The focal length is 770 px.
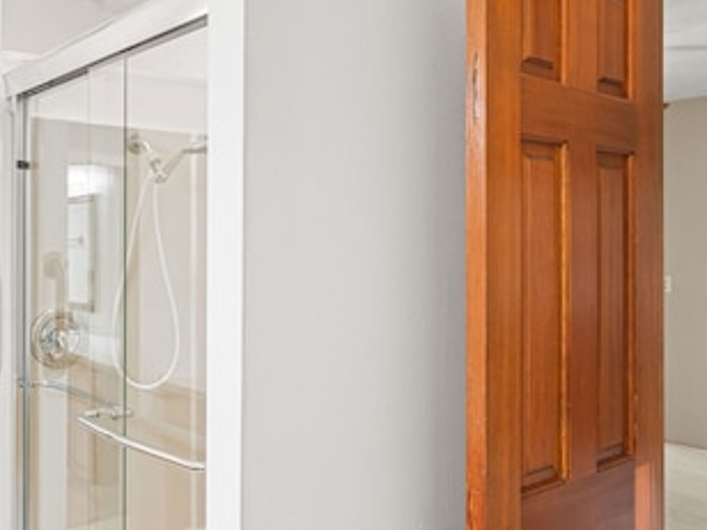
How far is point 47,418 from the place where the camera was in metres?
2.12

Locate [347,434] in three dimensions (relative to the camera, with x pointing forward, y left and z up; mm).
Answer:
(1303, 14, -283)

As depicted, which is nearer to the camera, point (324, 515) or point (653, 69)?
point (324, 515)

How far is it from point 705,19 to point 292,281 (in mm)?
3121

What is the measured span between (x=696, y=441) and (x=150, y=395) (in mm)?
5277

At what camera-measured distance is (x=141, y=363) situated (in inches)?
70.0

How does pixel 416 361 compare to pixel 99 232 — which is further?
pixel 99 232

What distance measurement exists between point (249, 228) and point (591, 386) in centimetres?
72

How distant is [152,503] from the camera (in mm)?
1753

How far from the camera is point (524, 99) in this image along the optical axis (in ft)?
4.18

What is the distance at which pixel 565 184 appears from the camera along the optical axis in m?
1.38

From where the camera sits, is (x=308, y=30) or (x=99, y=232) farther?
(x=99, y=232)

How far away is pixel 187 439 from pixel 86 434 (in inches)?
18.4

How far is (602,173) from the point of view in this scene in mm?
1506

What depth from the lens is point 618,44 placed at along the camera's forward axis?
1560 mm

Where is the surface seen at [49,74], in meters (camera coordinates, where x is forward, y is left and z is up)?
(1.99, 0.83, 0.52)

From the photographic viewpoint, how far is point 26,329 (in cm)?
218

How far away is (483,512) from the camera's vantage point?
1209mm

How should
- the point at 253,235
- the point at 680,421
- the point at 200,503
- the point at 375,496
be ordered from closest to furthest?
the point at 253,235, the point at 375,496, the point at 200,503, the point at 680,421

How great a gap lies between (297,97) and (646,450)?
40.1 inches

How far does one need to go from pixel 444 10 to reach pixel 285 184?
55 centimetres

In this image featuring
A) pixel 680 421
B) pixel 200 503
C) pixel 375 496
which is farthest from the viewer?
pixel 680 421

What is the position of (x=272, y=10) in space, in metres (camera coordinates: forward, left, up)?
(1.16, 0.13, 0.39)
